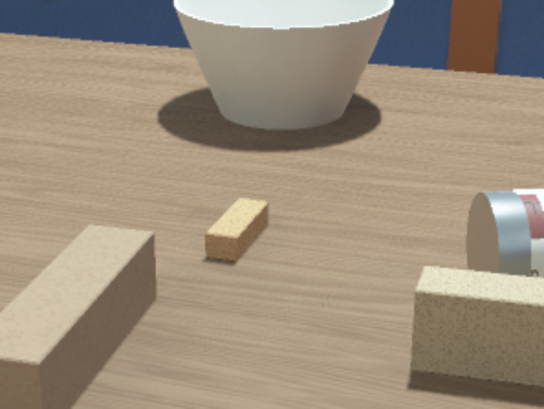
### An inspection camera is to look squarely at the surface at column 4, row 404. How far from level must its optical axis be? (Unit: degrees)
~0°

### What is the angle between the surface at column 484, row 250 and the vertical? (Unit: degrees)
~0°

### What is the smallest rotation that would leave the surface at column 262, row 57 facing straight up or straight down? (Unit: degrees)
~69°

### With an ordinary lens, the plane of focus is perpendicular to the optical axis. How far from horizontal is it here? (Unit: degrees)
~68°

